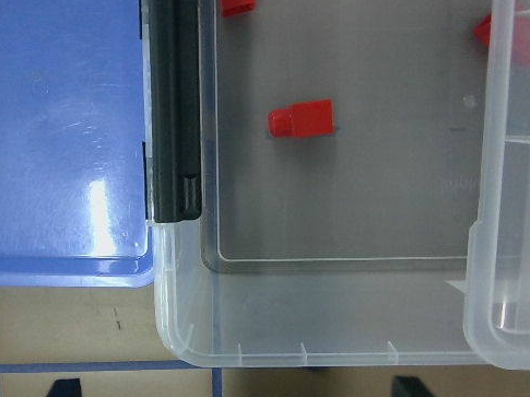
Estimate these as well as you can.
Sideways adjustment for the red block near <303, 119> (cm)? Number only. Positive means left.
-8.2
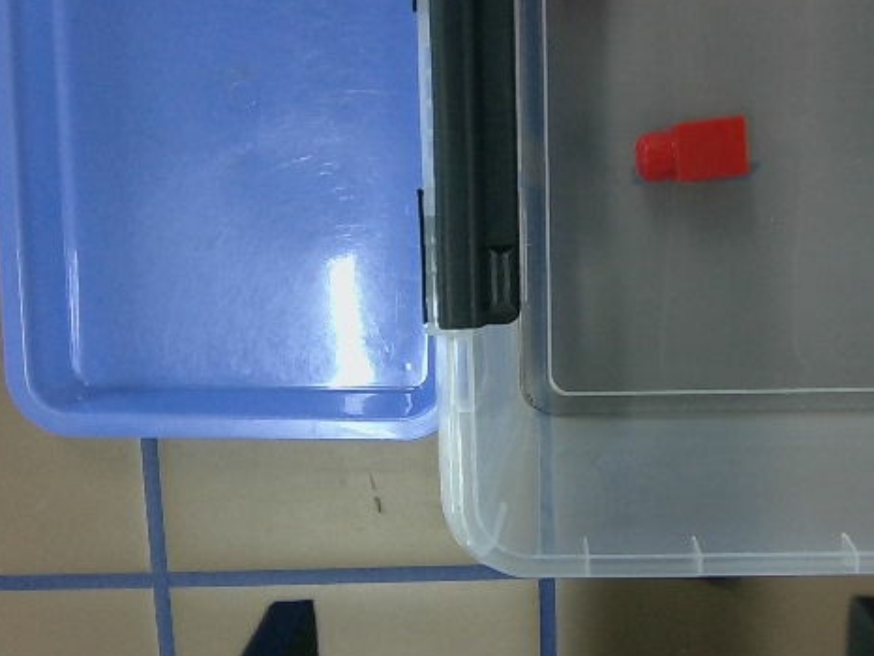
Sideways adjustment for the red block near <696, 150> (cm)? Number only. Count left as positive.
-8.1
